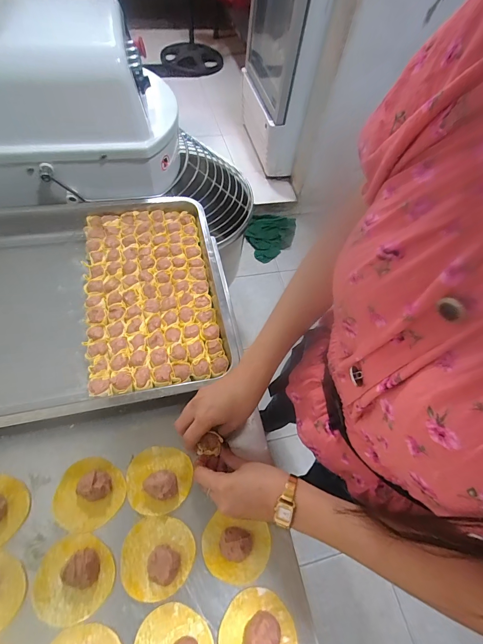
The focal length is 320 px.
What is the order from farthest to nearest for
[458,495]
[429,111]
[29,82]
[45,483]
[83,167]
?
[83,167]
[29,82]
[45,483]
[429,111]
[458,495]

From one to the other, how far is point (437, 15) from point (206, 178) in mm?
1122

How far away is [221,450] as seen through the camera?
41.9 cm

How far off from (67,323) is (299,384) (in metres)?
0.384

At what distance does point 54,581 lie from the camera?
349mm

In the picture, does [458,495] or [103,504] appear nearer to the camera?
[458,495]

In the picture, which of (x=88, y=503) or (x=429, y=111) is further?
(x=88, y=503)

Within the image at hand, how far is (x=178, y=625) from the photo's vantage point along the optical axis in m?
0.343

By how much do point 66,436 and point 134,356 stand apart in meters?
0.136

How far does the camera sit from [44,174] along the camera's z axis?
0.598 metres

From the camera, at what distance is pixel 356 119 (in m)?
1.388

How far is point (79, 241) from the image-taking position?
0.585 meters

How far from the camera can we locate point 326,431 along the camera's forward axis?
0.365m

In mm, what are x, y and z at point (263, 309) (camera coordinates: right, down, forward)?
(106, -60, 1512)

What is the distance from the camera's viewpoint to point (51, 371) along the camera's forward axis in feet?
1.522

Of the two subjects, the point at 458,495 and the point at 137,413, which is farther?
the point at 137,413

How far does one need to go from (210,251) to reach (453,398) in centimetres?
45.2

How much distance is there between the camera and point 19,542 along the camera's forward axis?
36.5 centimetres

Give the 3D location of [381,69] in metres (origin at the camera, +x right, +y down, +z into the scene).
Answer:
(0.558, -1.011, 1.264)

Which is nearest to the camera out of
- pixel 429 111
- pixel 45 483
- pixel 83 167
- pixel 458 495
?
pixel 458 495

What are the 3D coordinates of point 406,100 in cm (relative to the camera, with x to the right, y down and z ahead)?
(11.9, -16.0, 22.8)

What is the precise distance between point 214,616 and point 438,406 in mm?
357

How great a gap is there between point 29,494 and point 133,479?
0.404ft
